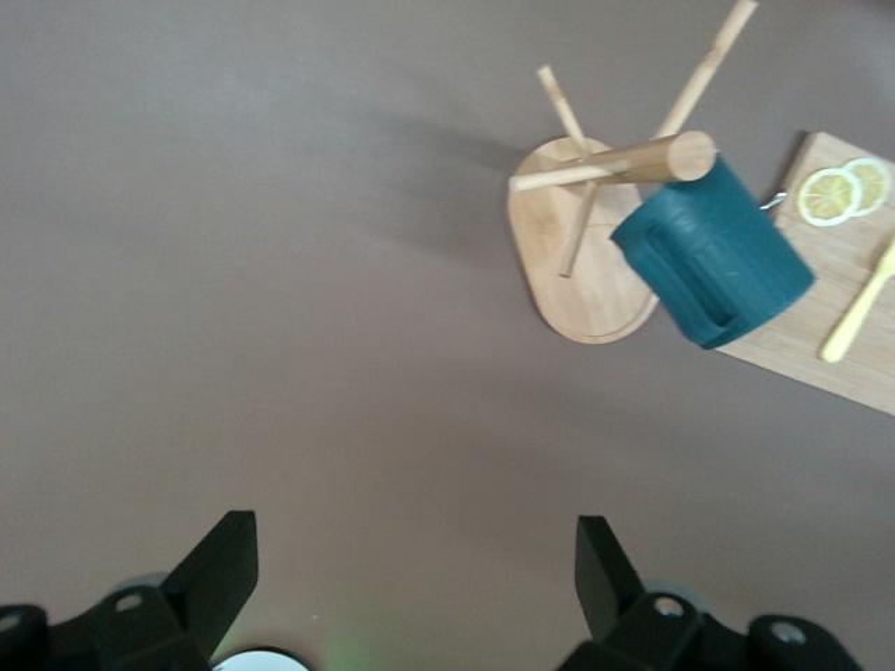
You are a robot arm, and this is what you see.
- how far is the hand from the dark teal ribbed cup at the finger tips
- 0.238 m
